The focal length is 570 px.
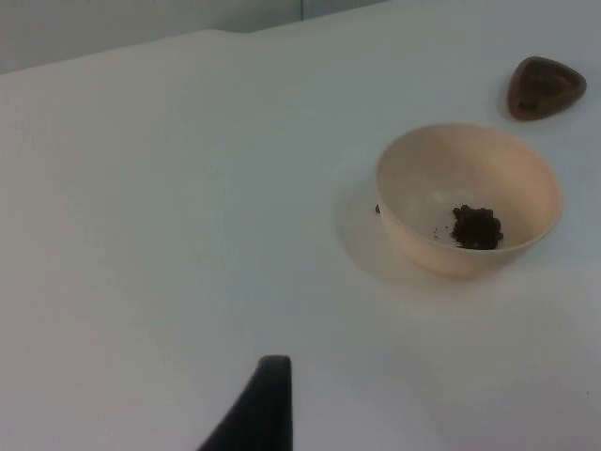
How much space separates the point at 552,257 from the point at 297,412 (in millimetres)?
259

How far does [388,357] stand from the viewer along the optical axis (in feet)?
1.438

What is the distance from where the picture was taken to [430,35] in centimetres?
72.9

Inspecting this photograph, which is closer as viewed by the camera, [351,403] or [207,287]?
[351,403]

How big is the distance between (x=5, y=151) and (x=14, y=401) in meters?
0.282

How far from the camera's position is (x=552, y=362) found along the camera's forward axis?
43.6 cm

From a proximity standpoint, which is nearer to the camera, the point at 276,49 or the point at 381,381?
the point at 381,381

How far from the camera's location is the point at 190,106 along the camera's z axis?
0.634m

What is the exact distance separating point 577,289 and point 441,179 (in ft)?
0.482

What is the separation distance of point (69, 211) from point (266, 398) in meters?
0.481

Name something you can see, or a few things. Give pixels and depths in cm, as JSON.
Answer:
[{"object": "bowl", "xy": [441, 174], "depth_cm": 52.8}, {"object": "cup", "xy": [544, 86], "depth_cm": 61.5}]

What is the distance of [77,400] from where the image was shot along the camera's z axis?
1.361 ft

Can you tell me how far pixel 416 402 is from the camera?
0.416 meters

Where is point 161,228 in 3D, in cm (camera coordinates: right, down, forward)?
(-12.8, -0.6, 52.0)

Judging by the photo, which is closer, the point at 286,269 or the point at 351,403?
the point at 351,403

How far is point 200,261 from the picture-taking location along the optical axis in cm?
49.6

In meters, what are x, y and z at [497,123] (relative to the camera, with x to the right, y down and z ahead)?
(0.205, -0.119, 0.616)

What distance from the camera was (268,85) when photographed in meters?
0.662
